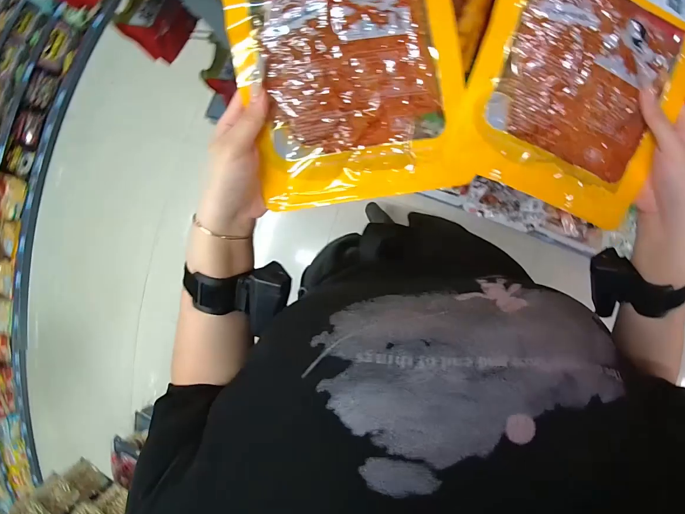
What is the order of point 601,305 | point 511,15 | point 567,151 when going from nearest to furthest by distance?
point 511,15, point 567,151, point 601,305

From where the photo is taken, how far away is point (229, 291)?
0.30m

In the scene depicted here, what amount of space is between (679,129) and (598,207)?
10.9 centimetres

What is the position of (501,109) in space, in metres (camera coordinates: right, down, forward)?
(0.121, -0.116, 0.243)

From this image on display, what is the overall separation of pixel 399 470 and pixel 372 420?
29mm

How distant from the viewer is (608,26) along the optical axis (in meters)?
0.17

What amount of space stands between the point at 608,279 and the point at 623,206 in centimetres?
7.1

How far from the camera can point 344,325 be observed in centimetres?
20.6

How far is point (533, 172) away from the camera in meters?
0.26

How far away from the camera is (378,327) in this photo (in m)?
0.20

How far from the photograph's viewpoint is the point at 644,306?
241 millimetres

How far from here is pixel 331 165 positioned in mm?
280

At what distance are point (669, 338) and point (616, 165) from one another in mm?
183

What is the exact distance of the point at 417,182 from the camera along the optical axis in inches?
11.04

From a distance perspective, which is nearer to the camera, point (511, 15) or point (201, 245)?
point (511, 15)

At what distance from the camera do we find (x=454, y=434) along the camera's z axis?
0.15m

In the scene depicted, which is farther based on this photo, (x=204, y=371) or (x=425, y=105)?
(x=204, y=371)

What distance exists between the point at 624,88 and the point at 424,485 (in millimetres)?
308

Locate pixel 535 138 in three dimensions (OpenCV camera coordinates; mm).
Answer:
(152, -96, 246)

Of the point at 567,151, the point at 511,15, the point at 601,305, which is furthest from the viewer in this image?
the point at 601,305

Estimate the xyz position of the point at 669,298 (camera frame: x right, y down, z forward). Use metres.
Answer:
(0.295, 0.037, 0.225)

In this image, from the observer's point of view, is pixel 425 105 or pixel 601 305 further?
pixel 601 305

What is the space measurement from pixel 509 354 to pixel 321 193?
0.617ft
